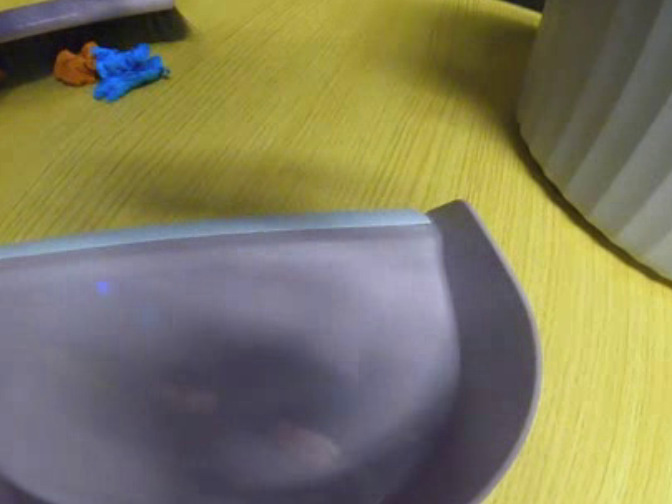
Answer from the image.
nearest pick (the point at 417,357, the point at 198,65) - the point at 417,357
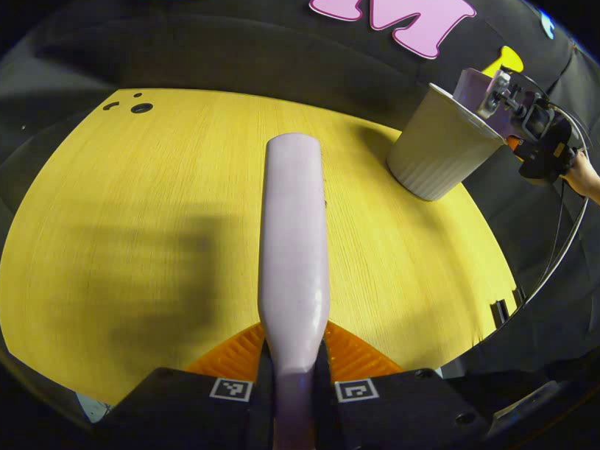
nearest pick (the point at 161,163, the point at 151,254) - the point at 151,254
